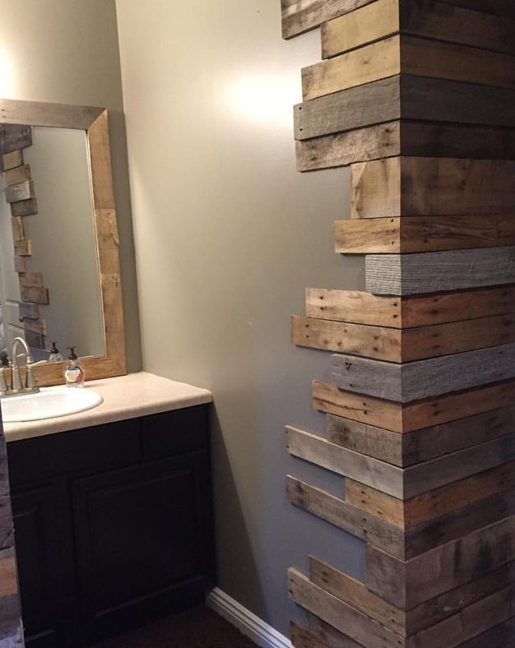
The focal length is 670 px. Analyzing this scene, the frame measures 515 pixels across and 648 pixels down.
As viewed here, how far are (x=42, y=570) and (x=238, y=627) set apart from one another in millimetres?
745

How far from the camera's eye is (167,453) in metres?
2.45

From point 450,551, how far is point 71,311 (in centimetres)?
173

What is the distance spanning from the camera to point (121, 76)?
2773 mm

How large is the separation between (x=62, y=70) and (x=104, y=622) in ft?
6.87

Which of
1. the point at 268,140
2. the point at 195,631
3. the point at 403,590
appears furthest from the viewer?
the point at 195,631

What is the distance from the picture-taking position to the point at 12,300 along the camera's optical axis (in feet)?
8.49

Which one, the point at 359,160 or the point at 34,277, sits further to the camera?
the point at 34,277

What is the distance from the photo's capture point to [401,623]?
5.57ft

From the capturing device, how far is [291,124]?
1912 mm

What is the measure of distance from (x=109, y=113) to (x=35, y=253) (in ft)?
2.17

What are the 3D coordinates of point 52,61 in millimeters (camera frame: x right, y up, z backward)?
(-797, 1021, -2627)

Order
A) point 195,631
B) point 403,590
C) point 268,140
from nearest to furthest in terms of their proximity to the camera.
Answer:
point 403,590, point 268,140, point 195,631

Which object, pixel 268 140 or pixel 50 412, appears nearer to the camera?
pixel 268 140

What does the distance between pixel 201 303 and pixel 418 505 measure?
1.13 metres

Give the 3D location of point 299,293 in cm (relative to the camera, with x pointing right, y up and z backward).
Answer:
(13, 9, -197)

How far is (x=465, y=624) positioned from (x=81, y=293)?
1.87m

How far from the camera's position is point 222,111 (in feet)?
7.26

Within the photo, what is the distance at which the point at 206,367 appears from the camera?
2495mm

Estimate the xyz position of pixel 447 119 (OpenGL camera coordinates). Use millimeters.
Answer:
(469, 505, -1649)

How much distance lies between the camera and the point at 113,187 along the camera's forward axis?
2.80m

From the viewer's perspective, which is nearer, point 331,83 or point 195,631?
point 331,83

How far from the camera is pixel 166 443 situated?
2447 mm
